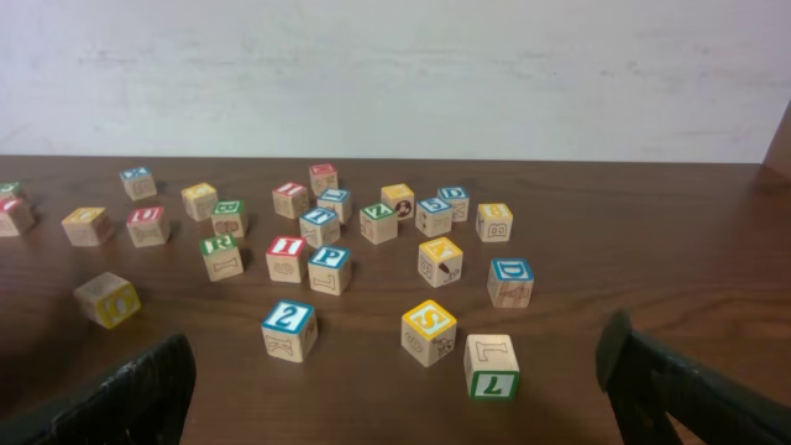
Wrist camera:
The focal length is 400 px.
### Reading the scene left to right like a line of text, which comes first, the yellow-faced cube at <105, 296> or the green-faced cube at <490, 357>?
The yellow-faced cube

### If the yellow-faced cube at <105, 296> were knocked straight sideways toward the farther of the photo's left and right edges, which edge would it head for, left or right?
Right

